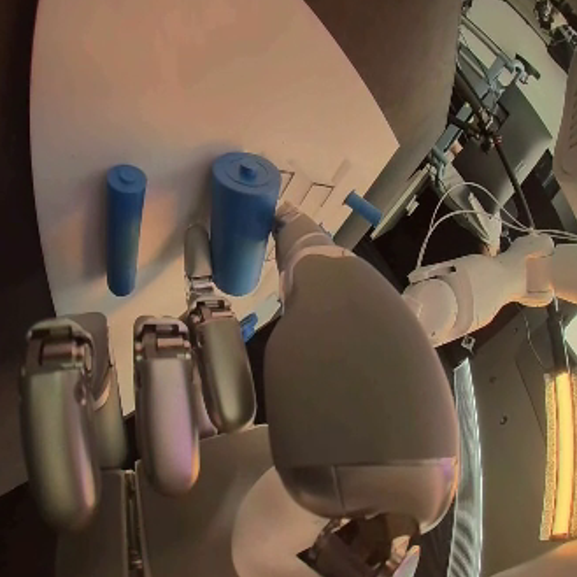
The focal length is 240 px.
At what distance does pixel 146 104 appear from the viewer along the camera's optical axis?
0.198 ft

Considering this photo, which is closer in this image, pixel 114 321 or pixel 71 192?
pixel 71 192

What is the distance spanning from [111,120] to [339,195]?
21.9cm

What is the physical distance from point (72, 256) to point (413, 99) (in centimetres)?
34.1

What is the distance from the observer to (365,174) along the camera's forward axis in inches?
11.07

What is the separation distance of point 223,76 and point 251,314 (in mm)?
305

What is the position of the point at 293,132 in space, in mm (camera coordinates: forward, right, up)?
(131, 5, 75)

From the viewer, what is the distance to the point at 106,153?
59 millimetres

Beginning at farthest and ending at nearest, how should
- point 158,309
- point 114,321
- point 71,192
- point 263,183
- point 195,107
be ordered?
point 158,309 → point 114,321 → point 263,183 → point 195,107 → point 71,192

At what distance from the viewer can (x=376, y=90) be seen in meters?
0.16

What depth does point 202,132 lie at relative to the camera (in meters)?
0.09

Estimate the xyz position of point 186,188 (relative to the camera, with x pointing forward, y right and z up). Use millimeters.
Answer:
(102, -48, 39)

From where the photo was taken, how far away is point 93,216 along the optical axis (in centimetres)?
7.0

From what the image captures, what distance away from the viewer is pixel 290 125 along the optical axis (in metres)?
0.12

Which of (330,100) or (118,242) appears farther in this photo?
(330,100)

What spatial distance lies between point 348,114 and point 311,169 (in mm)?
44

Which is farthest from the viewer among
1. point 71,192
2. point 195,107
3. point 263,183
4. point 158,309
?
point 158,309

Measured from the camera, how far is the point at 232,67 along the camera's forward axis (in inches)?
2.95

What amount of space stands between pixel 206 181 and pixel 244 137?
0.03 m

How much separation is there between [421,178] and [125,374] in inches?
69.14

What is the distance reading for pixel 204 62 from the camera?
0.07 m

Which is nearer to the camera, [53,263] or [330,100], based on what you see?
[53,263]

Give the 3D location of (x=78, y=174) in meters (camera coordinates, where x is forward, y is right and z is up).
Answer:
(0.055, -0.069, 0.032)
